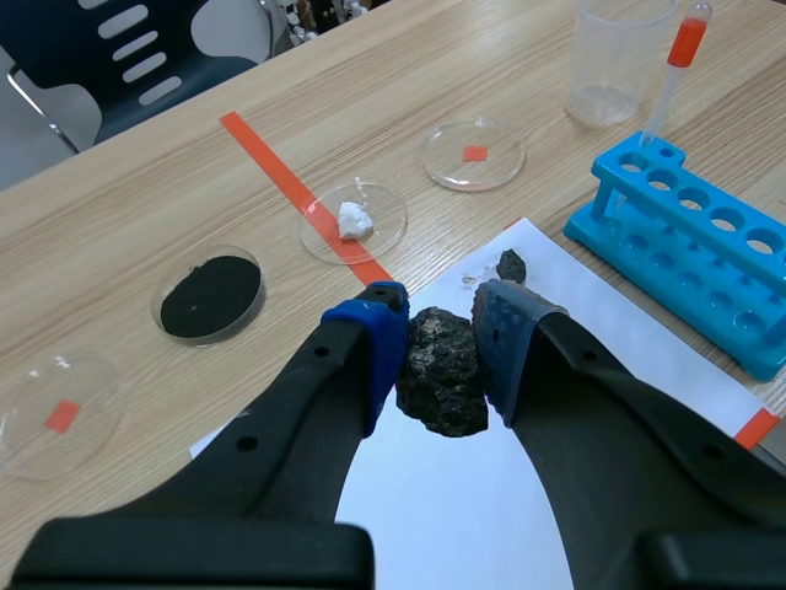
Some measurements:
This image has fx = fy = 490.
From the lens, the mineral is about 13.6 cm away.
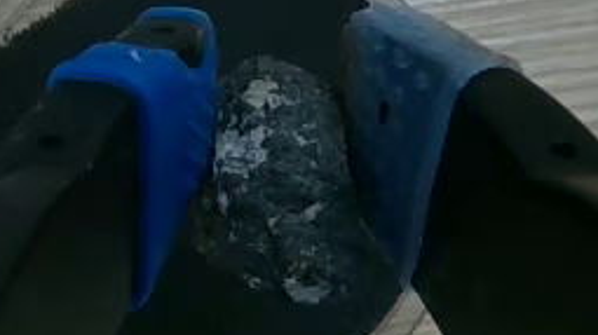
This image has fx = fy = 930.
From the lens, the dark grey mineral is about 14.0 cm away.
